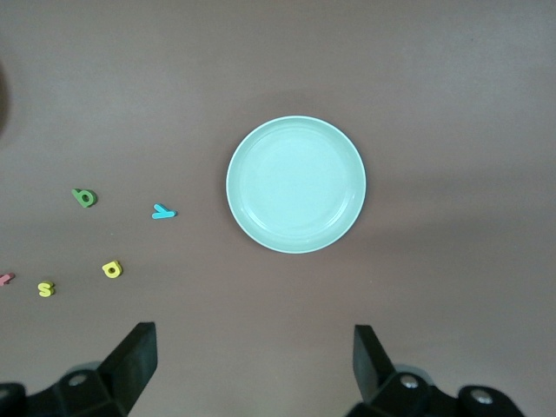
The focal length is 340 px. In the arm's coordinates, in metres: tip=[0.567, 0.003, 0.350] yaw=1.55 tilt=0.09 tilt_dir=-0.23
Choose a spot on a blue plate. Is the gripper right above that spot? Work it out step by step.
Blue plate: pixel (296, 182)
Going straight down, the gripper lands at: (275, 201)
Gap right in the image ≈ 0.031 m
Gap up in the image ≈ 0.028 m
Image right, in the arm's axes = (cos(yaw), sin(yaw)) = (cos(1.55), sin(1.55)) = (0.021, 1.000)
Image up, in the arm's axes = (-sin(yaw), cos(yaw)) = (-1.000, 0.021)
Move = gap right * image right + gap up * image up = 0.031 * (0.021, 1.000) + 0.028 * (-1.000, 0.021) = (-0.027, 0.032) m
New position = tip + move = (0.567, 0.003) + (-0.027, 0.032) = (0.540, 0.035) m
Length of the move = sqrt((-0.027)^2 + 0.032^2) = 0.042 m
Lined up (within 0.02 m)? 0.042 >= 0.02, so no
